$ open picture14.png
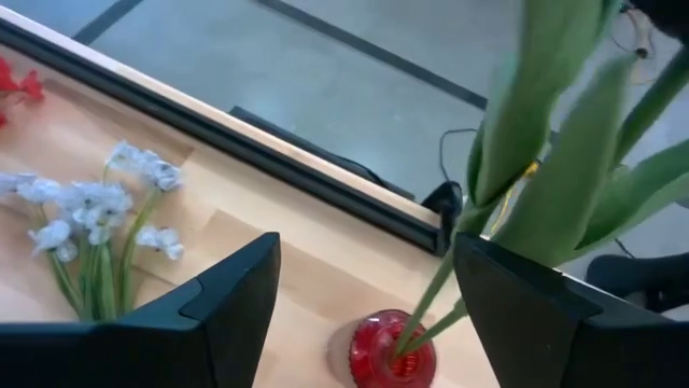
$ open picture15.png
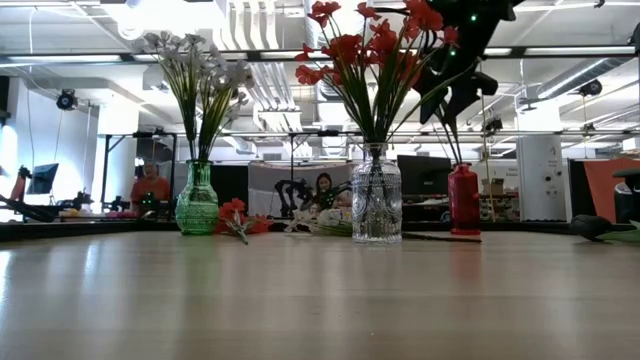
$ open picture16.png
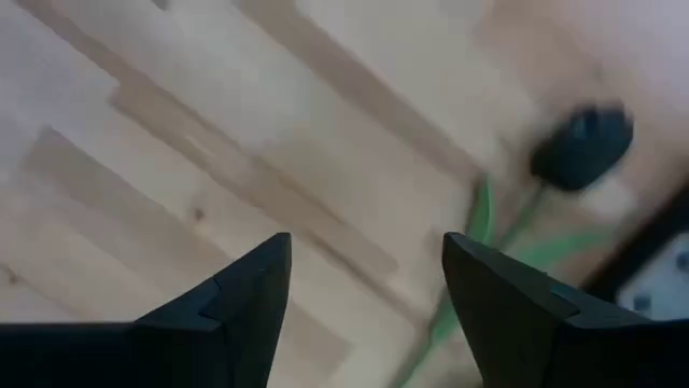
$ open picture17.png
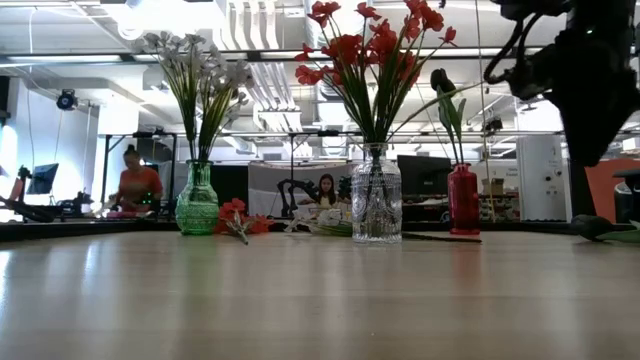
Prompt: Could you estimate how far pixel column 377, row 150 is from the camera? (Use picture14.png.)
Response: about 139.0 cm

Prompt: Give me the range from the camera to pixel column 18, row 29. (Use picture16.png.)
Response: about 17.9 cm

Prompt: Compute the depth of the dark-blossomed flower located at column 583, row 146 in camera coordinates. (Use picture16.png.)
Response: about 16.4 cm

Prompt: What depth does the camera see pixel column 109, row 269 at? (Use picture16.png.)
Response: about 20.5 cm

